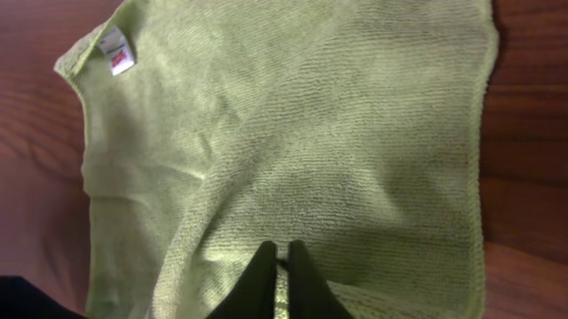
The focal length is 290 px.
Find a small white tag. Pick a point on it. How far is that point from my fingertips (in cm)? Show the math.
Where the fingertips would meet: pixel (280, 263), depth ~ 9.5 cm
Small white tag: pixel (113, 44), depth ~ 22.6 cm
Forward = object depth - fingertip depth = 22.6 - 9.5 = 13.1 cm
Right of the fingertips ~ -13.3 cm
Down from the fingertips ~ -12.5 cm
Total distance = sqrt(forward**2 + right**2 + down**2) = sqrt(13.1**2 + (-13.3)**2 + (-12.5)**2) = 22.5 cm
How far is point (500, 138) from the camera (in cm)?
12.3
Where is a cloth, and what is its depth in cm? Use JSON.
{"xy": [282, 128], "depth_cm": 14.0}
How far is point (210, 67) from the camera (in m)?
0.190
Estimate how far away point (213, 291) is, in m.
0.174
